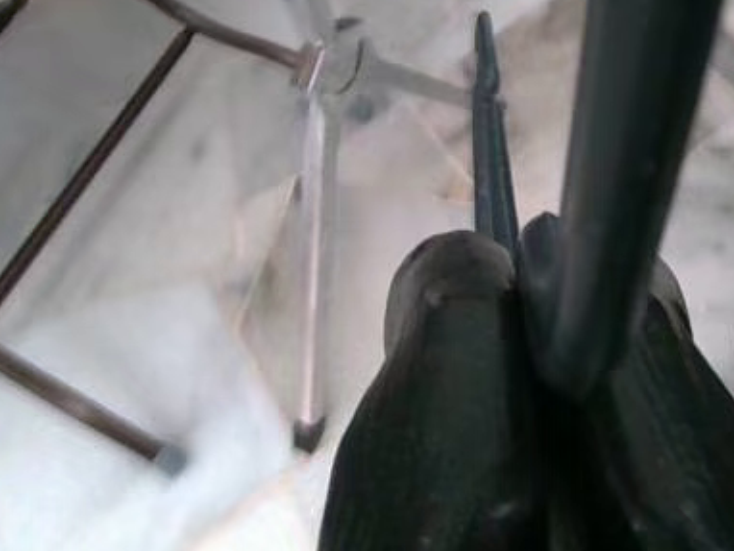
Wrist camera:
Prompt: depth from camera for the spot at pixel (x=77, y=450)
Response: 0.795 meters.

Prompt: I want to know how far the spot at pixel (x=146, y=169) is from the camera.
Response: About 0.934 meters.

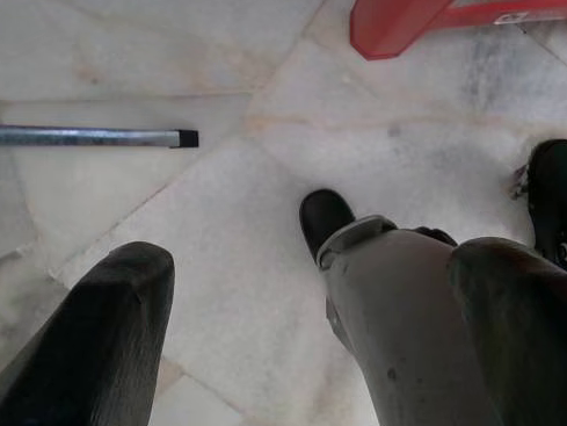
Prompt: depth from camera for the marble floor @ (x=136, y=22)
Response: 0.595 meters.

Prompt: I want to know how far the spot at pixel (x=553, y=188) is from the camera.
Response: About 0.604 meters.

